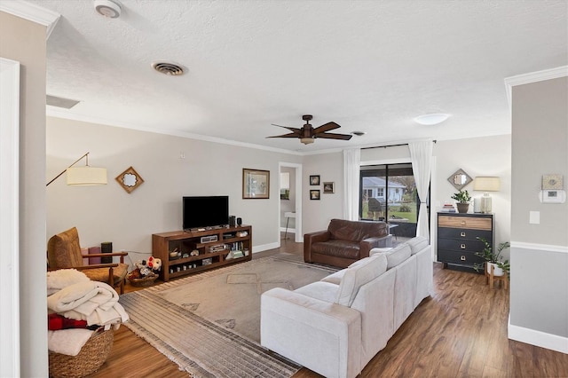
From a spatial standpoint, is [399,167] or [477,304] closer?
[477,304]

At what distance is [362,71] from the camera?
2561 mm

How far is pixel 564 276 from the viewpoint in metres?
2.55

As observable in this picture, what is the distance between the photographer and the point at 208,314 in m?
3.24

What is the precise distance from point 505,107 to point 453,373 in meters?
3.32

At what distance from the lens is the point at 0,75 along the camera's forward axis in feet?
5.03

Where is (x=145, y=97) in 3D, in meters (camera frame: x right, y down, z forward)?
(-1.62, -1.08, 3.29)

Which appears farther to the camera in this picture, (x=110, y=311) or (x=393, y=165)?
(x=393, y=165)

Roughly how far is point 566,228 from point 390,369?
6.71 feet

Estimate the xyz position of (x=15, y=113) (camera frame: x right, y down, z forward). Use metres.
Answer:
(-1.50, -0.42, 1.56)

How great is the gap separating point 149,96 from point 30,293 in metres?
2.34

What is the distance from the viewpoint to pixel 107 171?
14.4 ft

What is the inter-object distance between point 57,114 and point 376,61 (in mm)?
4228

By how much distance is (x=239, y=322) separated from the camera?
3.04 metres

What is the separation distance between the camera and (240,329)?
2889 mm

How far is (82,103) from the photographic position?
3547 mm

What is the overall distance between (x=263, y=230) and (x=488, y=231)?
4.55 m

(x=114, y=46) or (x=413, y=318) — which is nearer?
(x=114, y=46)

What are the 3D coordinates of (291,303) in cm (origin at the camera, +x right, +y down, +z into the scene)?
(6, 93, 225)

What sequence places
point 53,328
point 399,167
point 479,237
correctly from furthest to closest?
point 399,167
point 479,237
point 53,328

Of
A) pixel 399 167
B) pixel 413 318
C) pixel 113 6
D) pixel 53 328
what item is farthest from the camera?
pixel 399 167

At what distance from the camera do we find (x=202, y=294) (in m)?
3.88

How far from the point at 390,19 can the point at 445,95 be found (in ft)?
6.10
